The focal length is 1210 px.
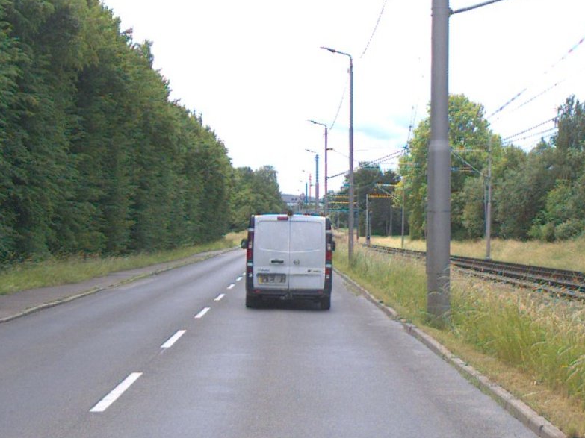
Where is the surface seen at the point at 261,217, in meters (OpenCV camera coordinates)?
(-0.63, -0.03, 24.88)

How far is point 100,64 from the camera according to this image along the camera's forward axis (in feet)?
170

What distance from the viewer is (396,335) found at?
19.7 metres

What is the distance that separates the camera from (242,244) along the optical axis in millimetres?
28566

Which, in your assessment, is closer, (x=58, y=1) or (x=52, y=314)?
(x=52, y=314)

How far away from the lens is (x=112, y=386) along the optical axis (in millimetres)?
12488

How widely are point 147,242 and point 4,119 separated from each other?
36315mm

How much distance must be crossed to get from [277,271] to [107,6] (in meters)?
40.7

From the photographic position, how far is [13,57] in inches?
1438

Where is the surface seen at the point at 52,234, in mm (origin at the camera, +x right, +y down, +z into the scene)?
(-9024, 571, 45673)

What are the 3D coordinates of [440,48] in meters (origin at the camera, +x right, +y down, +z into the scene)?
(2.67, -2.93, 21.75)

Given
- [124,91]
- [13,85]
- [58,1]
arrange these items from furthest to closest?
[124,91]
[58,1]
[13,85]

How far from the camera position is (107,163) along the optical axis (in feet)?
193

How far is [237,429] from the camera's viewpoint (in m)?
9.79

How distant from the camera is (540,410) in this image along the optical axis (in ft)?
33.7

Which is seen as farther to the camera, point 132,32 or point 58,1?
point 132,32

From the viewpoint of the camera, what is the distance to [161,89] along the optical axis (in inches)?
2941

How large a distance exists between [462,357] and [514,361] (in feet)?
3.89

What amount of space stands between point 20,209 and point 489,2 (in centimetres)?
2269

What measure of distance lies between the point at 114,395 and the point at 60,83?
35.9 meters

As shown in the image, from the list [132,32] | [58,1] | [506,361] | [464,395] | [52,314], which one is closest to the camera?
[464,395]

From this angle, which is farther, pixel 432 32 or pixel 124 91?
pixel 124 91

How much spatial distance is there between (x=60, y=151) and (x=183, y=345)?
2671cm
